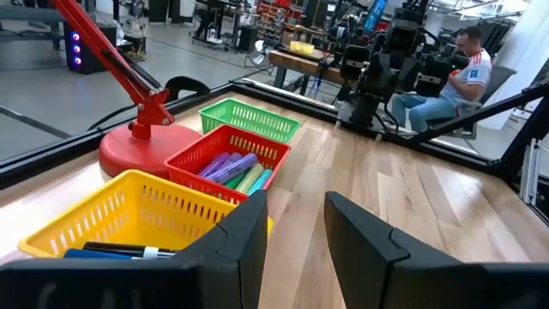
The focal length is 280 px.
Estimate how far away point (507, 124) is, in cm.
323.6
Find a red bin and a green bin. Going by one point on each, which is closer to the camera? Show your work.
Red bin: pixel (193, 154), depth ≈ 35.4 cm
Green bin: pixel (249, 120), depth ≈ 53.8 cm
Comparison: 35.4 < 53.8
Closer to the camera: red bin
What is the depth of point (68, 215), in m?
0.214
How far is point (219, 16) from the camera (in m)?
5.131
